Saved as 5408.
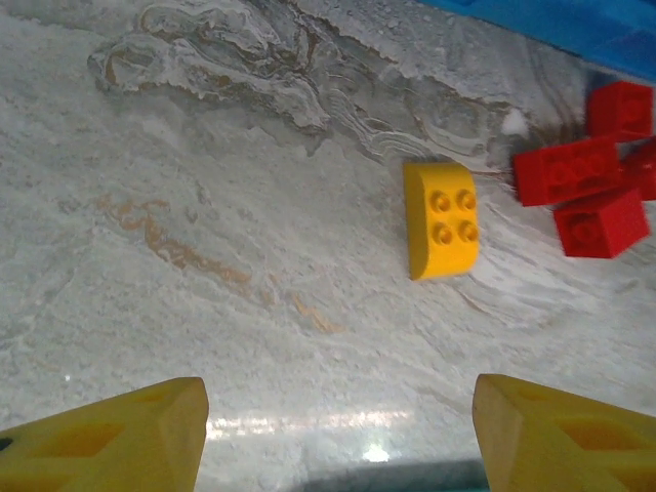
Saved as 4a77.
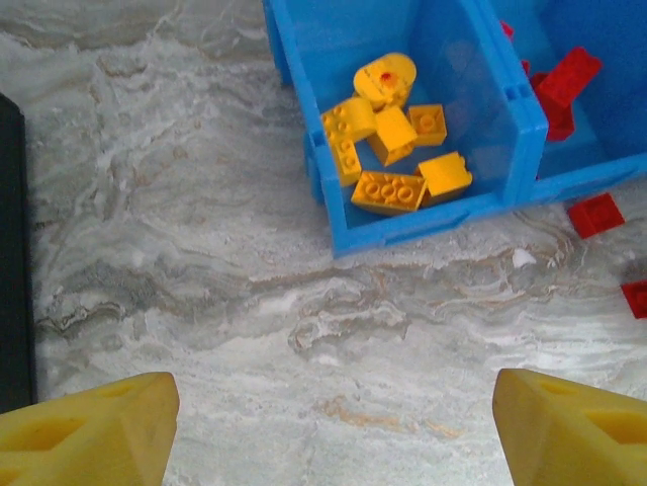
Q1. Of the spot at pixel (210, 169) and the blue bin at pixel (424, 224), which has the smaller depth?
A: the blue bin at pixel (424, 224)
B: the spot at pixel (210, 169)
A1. A

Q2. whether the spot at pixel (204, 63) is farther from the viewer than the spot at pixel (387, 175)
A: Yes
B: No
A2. A

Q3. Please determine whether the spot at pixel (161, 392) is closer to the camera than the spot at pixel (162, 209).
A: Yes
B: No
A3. A

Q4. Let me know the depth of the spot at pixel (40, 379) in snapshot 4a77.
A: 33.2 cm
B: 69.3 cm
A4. A

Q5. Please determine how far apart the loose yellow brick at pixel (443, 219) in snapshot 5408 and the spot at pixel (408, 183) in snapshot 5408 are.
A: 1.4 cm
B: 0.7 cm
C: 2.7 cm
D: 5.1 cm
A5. C

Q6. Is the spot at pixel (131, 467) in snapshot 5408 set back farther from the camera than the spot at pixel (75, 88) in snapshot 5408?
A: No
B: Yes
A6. A

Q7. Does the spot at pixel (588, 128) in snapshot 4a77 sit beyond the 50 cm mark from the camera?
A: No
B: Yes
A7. A

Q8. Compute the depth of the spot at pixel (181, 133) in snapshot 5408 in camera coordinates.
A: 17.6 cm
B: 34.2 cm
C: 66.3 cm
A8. A

